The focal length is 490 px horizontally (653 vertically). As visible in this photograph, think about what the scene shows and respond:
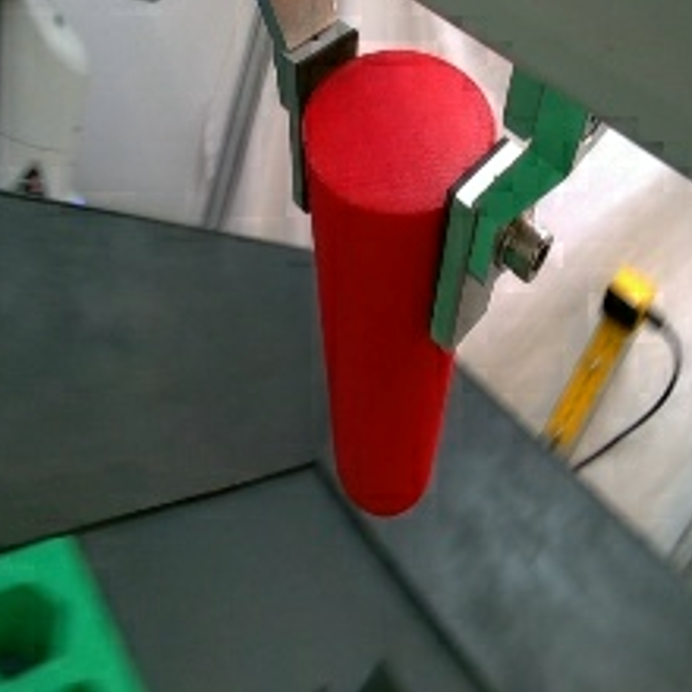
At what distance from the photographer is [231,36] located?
1.02m

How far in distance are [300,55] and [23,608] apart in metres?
0.32

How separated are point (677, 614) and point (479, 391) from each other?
269 mm

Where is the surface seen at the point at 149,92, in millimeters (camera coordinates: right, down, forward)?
(-380, -368, 953)

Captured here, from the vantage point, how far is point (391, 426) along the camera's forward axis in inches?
6.67

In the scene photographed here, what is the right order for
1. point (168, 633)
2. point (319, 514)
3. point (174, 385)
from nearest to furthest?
point (168, 633) < point (174, 385) < point (319, 514)

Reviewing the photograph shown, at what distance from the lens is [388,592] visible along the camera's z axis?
1.728 feet

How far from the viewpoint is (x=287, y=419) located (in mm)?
591

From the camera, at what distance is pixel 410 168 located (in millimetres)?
119

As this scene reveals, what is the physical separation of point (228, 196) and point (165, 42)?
0.25 meters

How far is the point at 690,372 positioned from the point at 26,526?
2.241ft

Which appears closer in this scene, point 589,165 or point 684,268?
point 684,268

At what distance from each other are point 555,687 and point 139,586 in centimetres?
39.1

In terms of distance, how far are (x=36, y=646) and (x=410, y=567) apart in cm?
35.5

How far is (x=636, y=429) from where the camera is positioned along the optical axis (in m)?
0.60

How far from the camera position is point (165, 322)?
1.587 feet

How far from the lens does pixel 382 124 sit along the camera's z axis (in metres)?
0.12

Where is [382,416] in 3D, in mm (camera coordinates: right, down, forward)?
(12, 18, 166)

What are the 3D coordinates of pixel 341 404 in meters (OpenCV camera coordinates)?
(-0.002, 0.015, 0.174)

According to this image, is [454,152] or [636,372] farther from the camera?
[636,372]

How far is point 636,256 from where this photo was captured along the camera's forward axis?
0.60m

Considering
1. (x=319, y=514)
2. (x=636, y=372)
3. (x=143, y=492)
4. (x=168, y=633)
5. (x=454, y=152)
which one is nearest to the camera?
(x=454, y=152)
